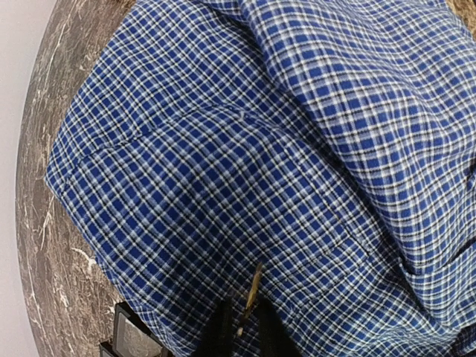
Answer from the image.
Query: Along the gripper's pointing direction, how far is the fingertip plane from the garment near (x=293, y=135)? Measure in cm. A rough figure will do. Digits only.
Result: 4
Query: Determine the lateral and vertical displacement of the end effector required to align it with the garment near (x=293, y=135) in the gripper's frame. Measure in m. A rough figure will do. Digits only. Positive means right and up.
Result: +0.02, +0.06
